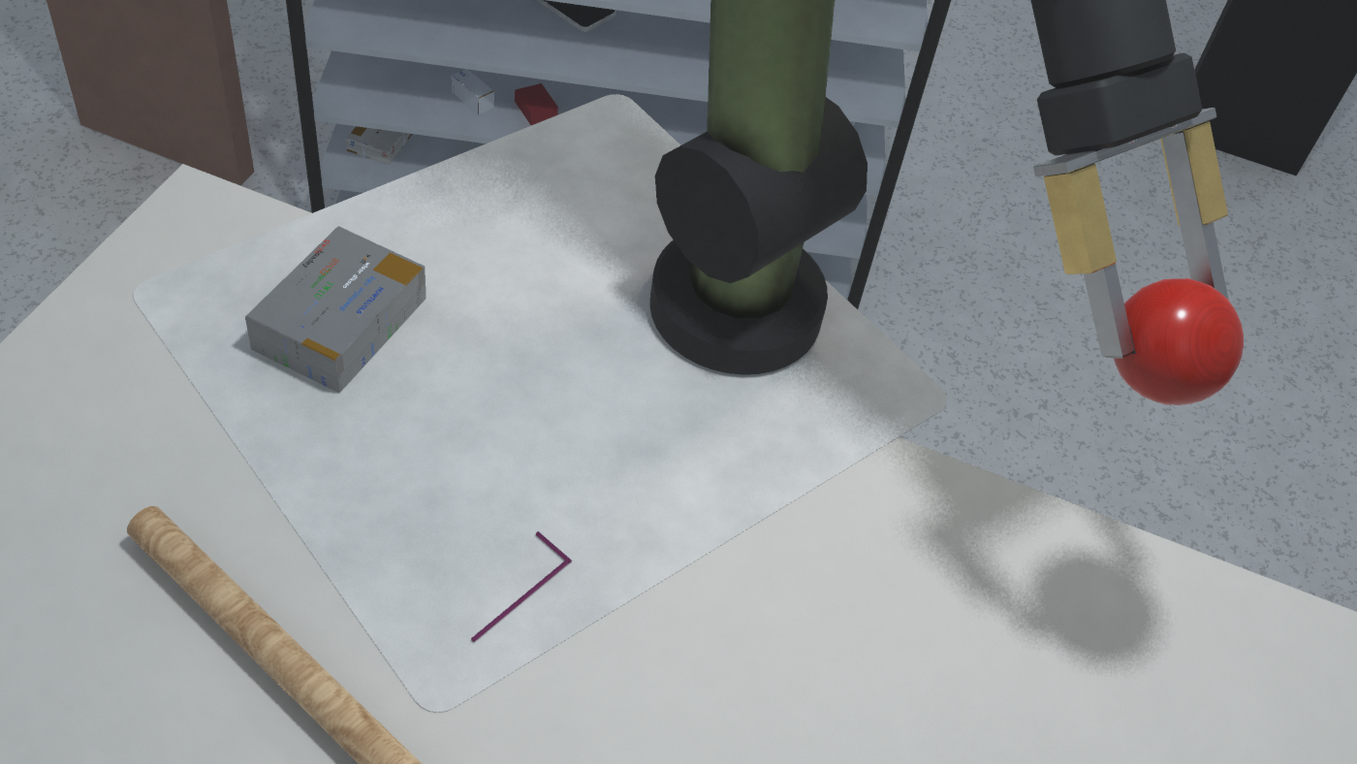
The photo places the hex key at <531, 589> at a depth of 90.9 centimetres.
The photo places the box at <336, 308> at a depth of 100.0 centimetres.
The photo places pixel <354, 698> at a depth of 83.1 centimetres.
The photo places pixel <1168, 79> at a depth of 74.4 centimetres.
